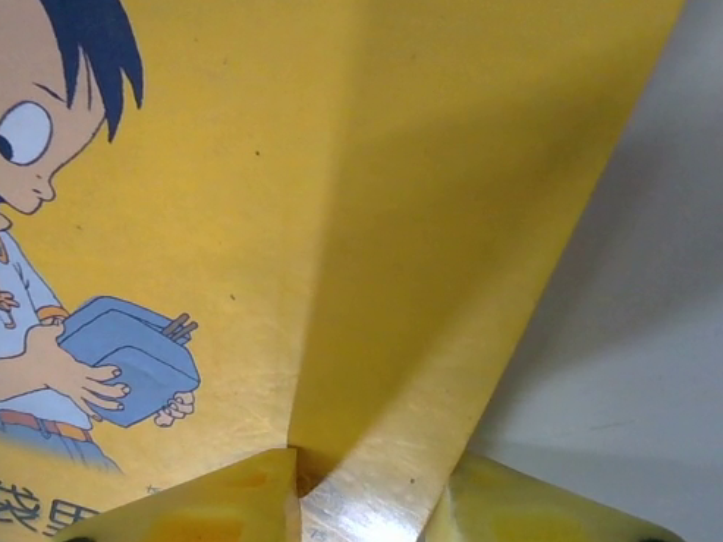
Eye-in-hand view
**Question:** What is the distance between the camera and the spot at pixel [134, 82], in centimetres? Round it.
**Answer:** 7 cm

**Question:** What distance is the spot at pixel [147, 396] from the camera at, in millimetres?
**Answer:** 95 mm

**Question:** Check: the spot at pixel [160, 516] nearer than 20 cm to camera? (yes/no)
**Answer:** Yes

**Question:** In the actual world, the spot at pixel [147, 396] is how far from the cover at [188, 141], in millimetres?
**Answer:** 46 mm

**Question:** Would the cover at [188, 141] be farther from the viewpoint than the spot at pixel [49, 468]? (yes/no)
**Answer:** No

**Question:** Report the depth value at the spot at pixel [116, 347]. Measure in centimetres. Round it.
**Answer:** 9 cm

